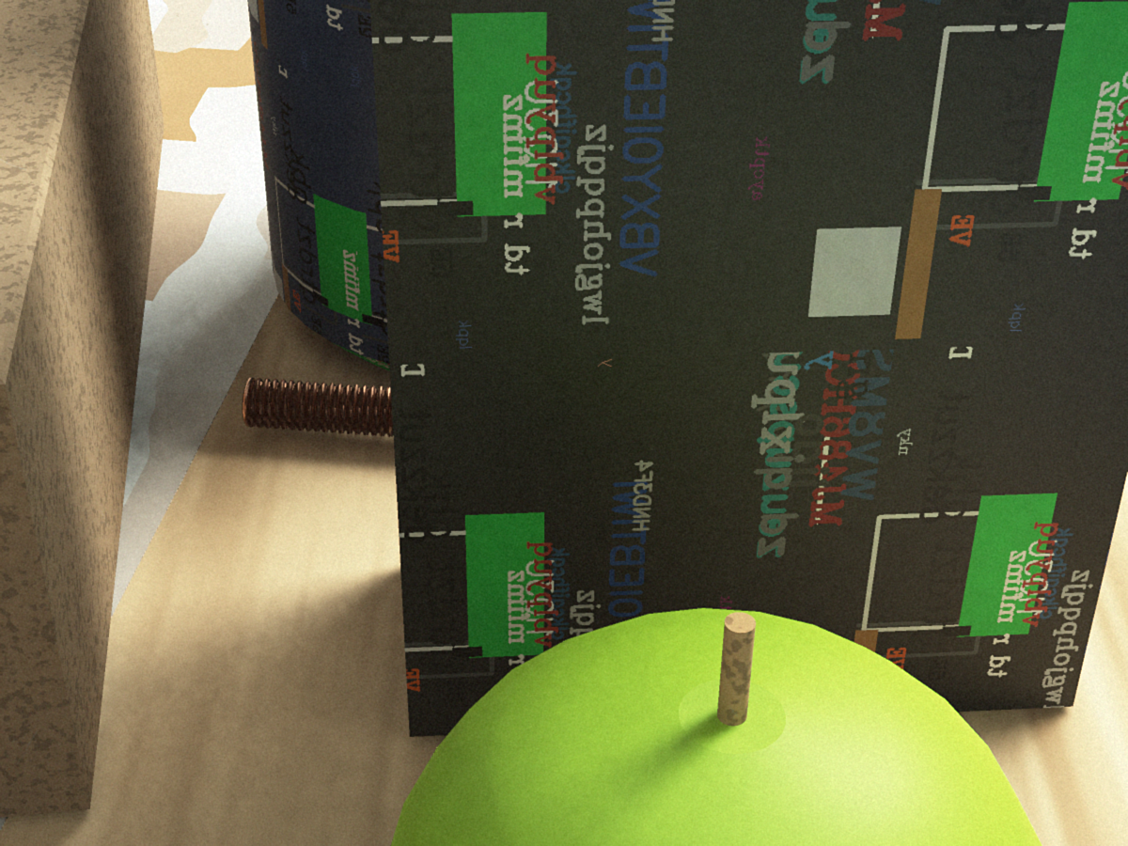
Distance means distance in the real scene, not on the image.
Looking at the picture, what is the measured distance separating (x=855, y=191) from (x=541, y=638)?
6.8 cm

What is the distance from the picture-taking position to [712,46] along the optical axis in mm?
176

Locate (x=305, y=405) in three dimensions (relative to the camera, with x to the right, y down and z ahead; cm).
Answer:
(-4.0, -0.3, 27.3)

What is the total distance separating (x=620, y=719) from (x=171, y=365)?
16.7cm

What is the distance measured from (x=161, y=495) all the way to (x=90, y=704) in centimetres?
5.3

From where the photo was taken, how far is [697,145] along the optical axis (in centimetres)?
18.2

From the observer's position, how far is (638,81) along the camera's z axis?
17.7cm

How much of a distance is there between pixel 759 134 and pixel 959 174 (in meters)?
0.02

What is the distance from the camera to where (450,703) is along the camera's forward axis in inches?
8.77

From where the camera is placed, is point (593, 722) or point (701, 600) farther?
point (701, 600)

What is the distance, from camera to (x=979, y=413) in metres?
0.20

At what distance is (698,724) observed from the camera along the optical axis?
0.15 m

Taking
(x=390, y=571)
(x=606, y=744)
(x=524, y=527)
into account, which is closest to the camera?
(x=606, y=744)

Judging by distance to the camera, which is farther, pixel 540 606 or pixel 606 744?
pixel 540 606

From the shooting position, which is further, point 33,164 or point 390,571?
point 390,571

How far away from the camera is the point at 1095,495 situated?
0.694 feet

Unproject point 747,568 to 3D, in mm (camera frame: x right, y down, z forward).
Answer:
(22, 17, 214)

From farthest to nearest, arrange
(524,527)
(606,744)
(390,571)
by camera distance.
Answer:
(390,571), (524,527), (606,744)

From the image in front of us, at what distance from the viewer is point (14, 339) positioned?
0.19 metres

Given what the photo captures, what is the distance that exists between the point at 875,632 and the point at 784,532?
0.02 m

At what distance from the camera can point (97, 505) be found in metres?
0.24

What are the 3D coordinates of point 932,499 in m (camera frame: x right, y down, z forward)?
(0.043, 0.009, 0.210)

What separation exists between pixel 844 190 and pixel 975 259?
0.69 inches
